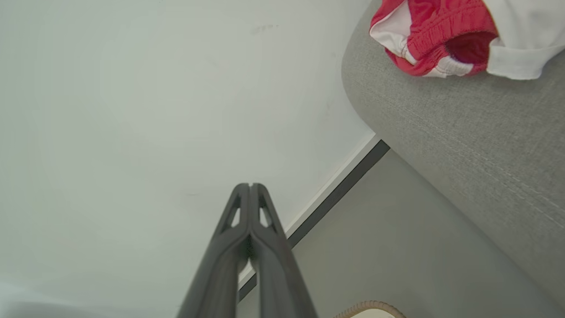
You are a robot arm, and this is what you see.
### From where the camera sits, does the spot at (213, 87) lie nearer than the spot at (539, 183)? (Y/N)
N

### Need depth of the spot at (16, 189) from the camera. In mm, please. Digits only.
581

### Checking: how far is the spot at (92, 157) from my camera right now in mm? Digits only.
583

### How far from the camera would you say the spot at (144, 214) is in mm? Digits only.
688

